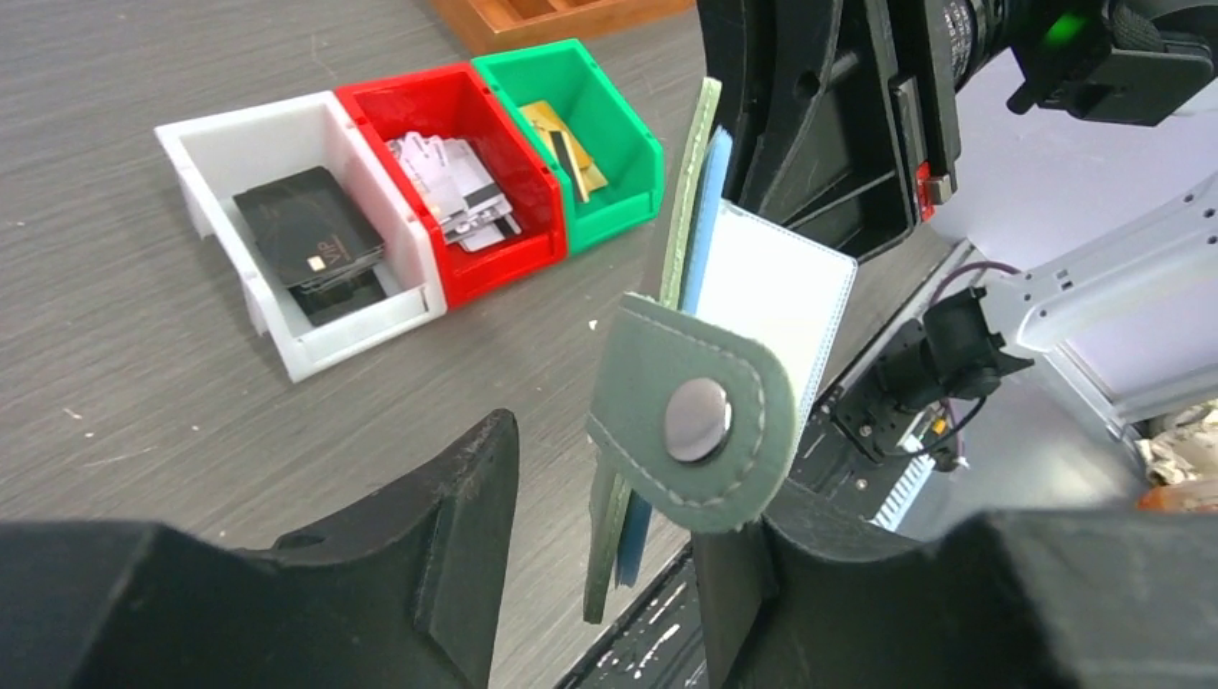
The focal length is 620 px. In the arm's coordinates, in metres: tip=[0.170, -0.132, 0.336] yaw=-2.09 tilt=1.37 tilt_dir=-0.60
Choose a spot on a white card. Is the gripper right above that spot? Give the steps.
White card: at (769, 293)
Spot straight below the gripper: (431, 583)
Gap right in the picture ≈ 0.055 m
Gap up in the picture ≈ 0.050 m
Picture right, in the arm's axes = (cos(yaw), sin(yaw)) = (cos(-2.09), sin(-2.09)) = (-0.496, -0.868)
Picture up, in the arm's axes = (-sin(yaw), cos(yaw)) = (0.868, -0.496)
Move = gap right · picture right + gap up · picture up = 0.055 · (-0.496, -0.868) + 0.050 · (0.868, -0.496) = (0.016, -0.073) m
New position = tip + move = (0.170, -0.132) + (0.016, -0.073) = (0.186, -0.205) m
Length of the move = √(0.016² + (-0.073)²) = 0.075 m
Lined up (within 0.02 m)? 0.075 ≥ 0.02, so no
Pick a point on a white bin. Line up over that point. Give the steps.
White bin: at (216, 151)
Spot straight below the gripper: (431, 583)
Gap right in the picture ≈ -0.188 m
Gap up in the picture ≈ 0.264 m
Picture right, in the arm's axes = (cos(yaw), sin(yaw)) = (cos(-2.09), sin(-2.09)) = (-0.496, -0.868)
Picture up, in the arm's axes = (-sin(yaw), cos(yaw)) = (0.868, -0.496)
Move = gap right · picture right + gap up · picture up = -0.188 · (-0.496, -0.868) + 0.264 · (0.868, -0.496) = (0.322, 0.032) m
New position = tip + move = (0.170, -0.132) + (0.322, 0.032) = (0.492, -0.100) m
Length of the move = √(0.322² + 0.032²) = 0.324 m
Lined up to begin with (within 0.02 m)? 0.324 ≥ 0.02, so no
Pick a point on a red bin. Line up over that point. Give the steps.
Red bin: at (385, 104)
Spot straight below the gripper: (431, 583)
Gap right in the picture ≈ -0.090 m
Gap up in the picture ≈ 0.351 m
Picture right, in the arm's axes = (cos(yaw), sin(yaw)) = (cos(-2.09), sin(-2.09)) = (-0.496, -0.868)
Picture up, in the arm's axes = (-sin(yaw), cos(yaw)) = (0.868, -0.496)
Move = gap right · picture right + gap up · picture up = -0.090 · (-0.496, -0.868) + 0.351 · (0.868, -0.496) = (0.349, -0.096) m
New position = tip + move = (0.170, -0.132) + (0.349, -0.096) = (0.519, -0.228) m
Length of the move = √(0.349² + (-0.096)²) = 0.362 m
Lined up to begin with (within 0.02 m)? 0.362 ≥ 0.02, so no
